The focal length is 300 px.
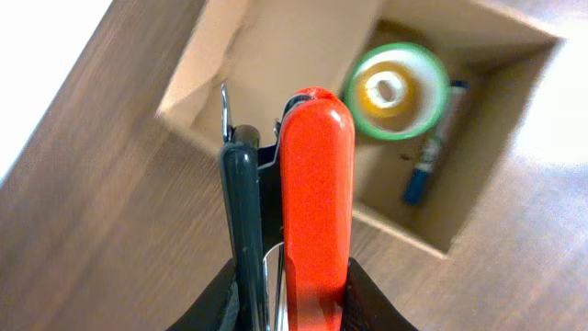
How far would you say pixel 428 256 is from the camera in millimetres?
331

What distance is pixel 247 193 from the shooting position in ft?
0.219

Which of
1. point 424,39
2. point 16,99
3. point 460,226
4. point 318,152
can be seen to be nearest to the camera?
point 318,152

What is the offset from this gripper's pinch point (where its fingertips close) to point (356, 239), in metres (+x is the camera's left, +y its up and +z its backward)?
(-0.070, -0.049, -0.241)

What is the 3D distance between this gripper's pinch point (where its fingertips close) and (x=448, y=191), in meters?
0.239

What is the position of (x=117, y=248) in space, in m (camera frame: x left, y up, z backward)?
(0.216, -0.100, -0.361)

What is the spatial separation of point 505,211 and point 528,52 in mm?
166

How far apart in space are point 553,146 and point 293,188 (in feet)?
1.220

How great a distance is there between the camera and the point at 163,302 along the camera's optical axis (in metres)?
0.358

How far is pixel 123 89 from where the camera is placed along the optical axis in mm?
354

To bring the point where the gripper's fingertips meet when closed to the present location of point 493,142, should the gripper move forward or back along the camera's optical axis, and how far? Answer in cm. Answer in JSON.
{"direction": "forward", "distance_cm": 16.0}

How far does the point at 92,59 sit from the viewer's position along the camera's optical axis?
1.170 feet

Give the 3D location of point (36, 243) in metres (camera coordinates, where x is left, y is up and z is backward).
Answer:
(0.324, -0.096, -0.371)

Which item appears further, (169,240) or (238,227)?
(169,240)

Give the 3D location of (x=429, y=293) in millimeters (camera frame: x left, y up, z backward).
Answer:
(-151, -142, -332)

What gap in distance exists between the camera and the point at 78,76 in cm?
35.9

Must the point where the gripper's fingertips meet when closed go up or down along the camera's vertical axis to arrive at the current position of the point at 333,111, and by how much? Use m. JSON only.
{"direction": "up", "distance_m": 0.045}

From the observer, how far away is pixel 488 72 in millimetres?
303

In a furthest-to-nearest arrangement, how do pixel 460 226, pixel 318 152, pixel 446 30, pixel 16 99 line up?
pixel 16 99 > pixel 446 30 > pixel 460 226 > pixel 318 152

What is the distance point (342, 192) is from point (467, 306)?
1.146ft

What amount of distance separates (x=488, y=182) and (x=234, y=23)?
0.274 m

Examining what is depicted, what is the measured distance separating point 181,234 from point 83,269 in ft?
0.448

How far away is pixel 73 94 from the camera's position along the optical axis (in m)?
0.360

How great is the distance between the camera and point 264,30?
309 mm

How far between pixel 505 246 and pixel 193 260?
353 mm

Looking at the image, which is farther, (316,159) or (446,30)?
(446,30)
